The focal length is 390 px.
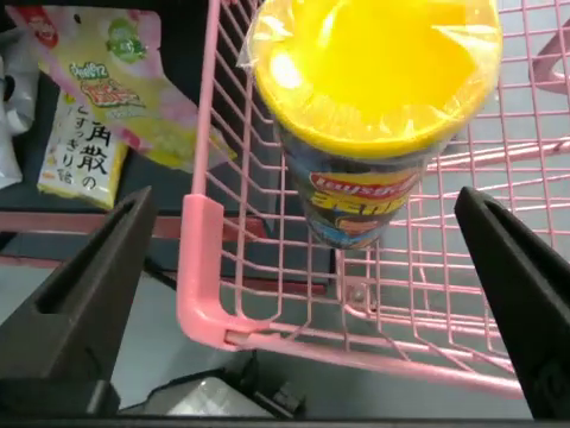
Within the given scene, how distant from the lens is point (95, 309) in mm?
81

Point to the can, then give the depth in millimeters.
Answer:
(378, 107), 108 millimeters

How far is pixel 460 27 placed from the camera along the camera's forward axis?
4.21 inches

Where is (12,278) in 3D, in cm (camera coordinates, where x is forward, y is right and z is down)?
(113.7, -81.2, 19.3)

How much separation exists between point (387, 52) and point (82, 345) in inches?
4.09

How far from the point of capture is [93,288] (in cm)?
8.2

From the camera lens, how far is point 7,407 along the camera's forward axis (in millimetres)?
61

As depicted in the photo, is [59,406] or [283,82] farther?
[283,82]

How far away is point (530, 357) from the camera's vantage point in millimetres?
87

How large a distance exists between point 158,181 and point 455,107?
1.428 feet

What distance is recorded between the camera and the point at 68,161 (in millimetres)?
508

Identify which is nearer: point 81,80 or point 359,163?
point 359,163

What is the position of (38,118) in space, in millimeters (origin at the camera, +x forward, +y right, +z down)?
(575, -371, -144)

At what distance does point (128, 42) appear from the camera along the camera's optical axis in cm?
30.8

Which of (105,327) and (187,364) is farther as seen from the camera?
(187,364)

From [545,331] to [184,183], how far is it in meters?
0.44

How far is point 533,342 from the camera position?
0.09 m

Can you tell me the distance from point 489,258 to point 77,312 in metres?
0.10
